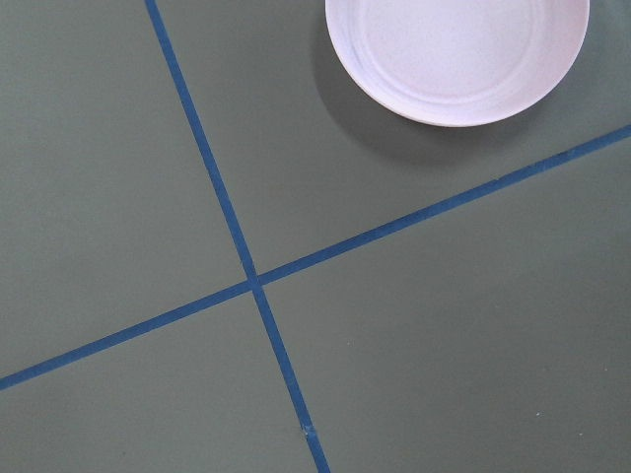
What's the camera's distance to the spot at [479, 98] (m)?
0.413
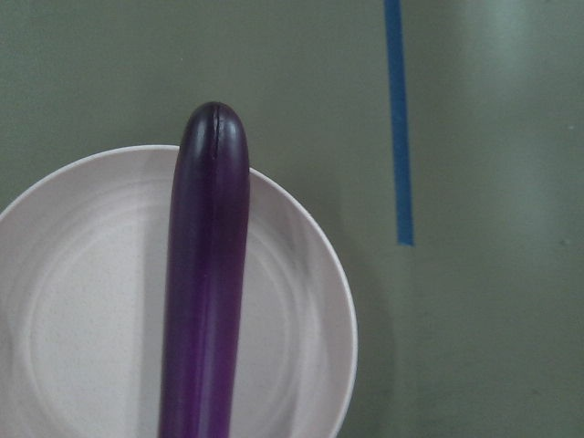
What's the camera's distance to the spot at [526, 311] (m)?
0.244
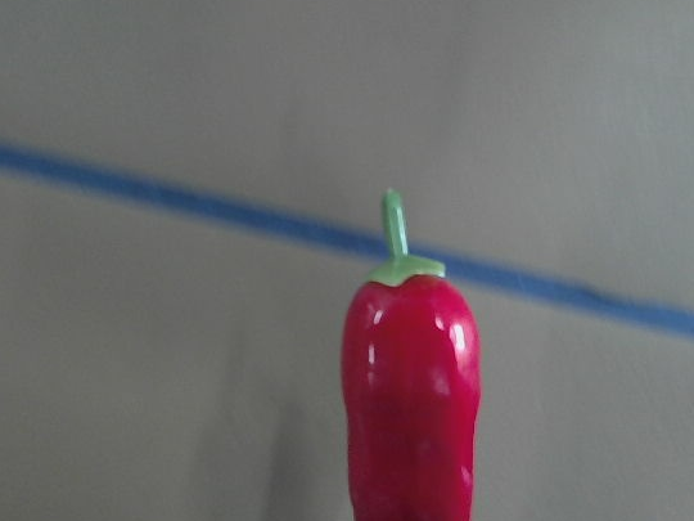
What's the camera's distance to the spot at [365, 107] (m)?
0.240
